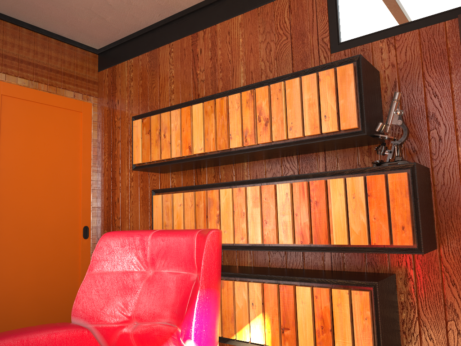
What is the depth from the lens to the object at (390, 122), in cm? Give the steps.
Edges: (395, 91), (392, 164)
True size across the view ≈ 34.5 cm
Apparent size = √((395 − 392)² + (164 − 91)²) = 73 px
Focal length ≈ 400 px
Depth = focal length × true size / apparent size = 400 × 34.5 / 73 = 189.0 cm
